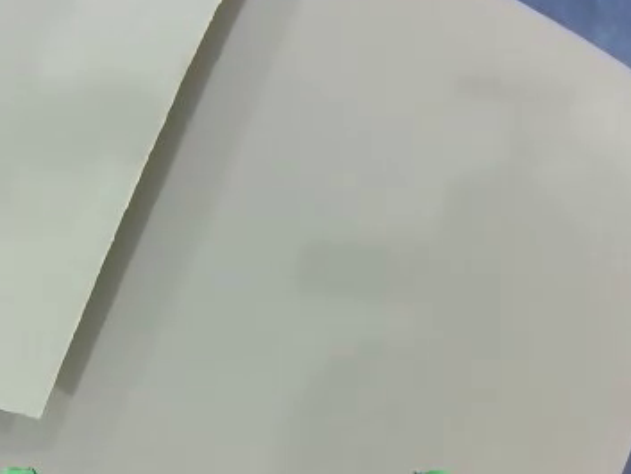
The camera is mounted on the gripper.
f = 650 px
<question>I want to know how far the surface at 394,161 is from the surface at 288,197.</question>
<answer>approx 2.7 inches</answer>
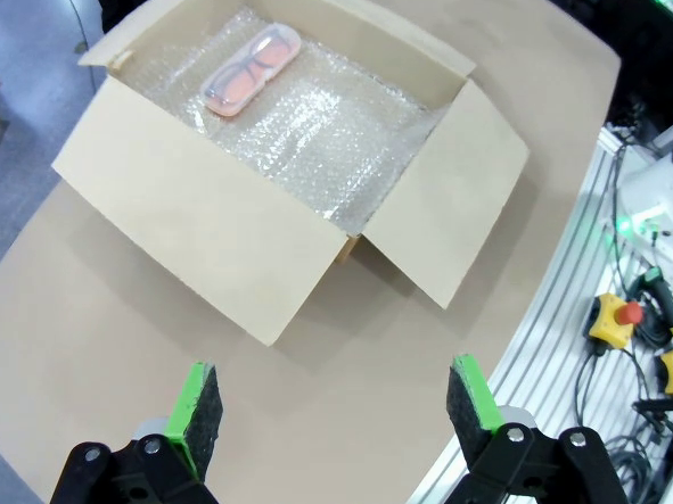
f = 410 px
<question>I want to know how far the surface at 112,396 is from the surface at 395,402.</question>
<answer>approx 13.0 inches</answer>
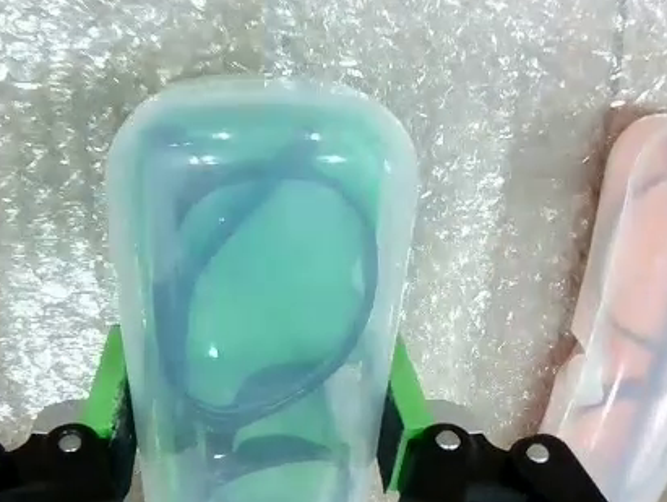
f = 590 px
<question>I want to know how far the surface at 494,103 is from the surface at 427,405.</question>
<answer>approx 3.2 inches</answer>
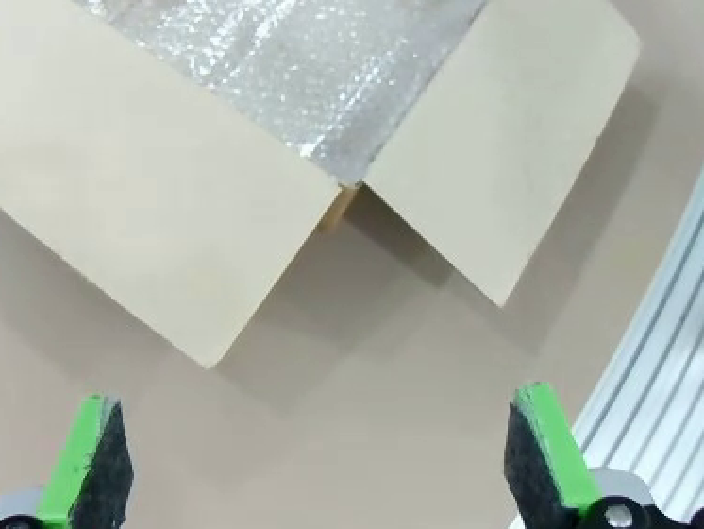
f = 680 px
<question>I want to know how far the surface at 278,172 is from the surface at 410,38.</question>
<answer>approx 7.9 inches</answer>
